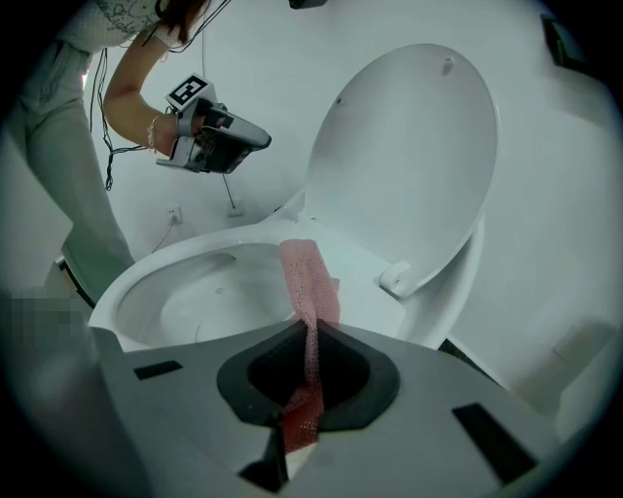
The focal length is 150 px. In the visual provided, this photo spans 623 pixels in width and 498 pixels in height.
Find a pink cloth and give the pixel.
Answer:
(309, 278)

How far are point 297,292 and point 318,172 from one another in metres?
0.310

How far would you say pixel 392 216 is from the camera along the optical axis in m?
0.184

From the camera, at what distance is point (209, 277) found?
12.50 inches

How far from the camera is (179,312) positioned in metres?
0.225

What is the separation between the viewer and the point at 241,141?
0.189m

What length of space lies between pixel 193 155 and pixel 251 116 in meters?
0.686

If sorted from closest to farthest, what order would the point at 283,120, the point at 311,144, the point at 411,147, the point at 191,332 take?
1. the point at 411,147
2. the point at 191,332
3. the point at 283,120
4. the point at 311,144

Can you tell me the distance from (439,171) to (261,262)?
0.365 m

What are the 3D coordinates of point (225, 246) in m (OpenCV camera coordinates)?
(-0.179, -0.005, 0.280)

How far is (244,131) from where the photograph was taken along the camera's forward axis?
18.0cm

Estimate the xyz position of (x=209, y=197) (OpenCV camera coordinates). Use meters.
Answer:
(-0.539, -0.270, 0.668)

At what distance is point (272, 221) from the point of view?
371 millimetres

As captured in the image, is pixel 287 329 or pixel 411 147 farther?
pixel 411 147

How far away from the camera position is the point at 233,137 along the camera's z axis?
179 mm

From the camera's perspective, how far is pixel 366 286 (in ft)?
0.495

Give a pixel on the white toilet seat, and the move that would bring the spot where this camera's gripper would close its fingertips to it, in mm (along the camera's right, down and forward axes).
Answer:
(366, 268), offset (74, -28, 67)

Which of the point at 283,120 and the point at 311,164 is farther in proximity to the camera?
the point at 283,120

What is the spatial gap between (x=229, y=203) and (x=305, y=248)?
2.583 feet
